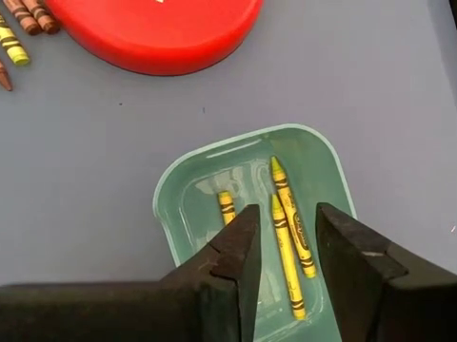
| the orange crayon at pixel (x=47, y=23) in-plane gripper correction | 5 inches left; 3 inches up. |
| the teal plastic tray at pixel (x=227, y=165) fingertip range | 4 inches. |
| TCP to the yellow crayon at pixel (x=280, y=180) along tool axis | 4 inches. |
| the orange crayon at pixel (x=47, y=23) ahead of fingertips along the gripper's axis | 4 inches. |
